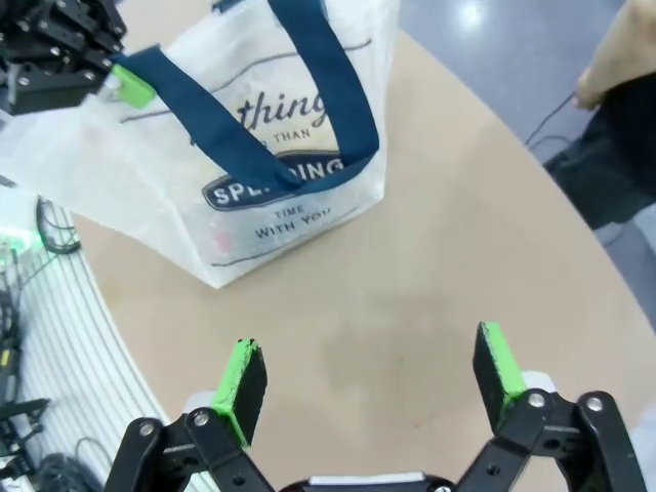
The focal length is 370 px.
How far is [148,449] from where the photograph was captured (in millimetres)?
72

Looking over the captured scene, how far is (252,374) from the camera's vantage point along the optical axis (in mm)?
111

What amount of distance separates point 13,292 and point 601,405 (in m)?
0.853

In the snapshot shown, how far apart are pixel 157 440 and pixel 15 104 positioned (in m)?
0.149

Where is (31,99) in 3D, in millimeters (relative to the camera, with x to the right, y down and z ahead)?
(-128, -69, 118)

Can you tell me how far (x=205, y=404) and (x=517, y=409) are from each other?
0.255 ft

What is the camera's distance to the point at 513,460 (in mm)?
61

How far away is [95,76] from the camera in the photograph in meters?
0.143

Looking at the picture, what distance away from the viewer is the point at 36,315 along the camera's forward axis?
55.2 centimetres

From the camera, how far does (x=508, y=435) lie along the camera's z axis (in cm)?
6.7

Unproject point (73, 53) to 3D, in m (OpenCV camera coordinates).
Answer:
(-0.117, -0.096, 0.129)

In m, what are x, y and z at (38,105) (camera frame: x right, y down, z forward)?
(-0.130, -0.069, 0.125)

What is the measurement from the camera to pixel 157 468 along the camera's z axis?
7.3cm

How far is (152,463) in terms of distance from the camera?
0.071 m

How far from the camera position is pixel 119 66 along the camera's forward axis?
0.489 feet
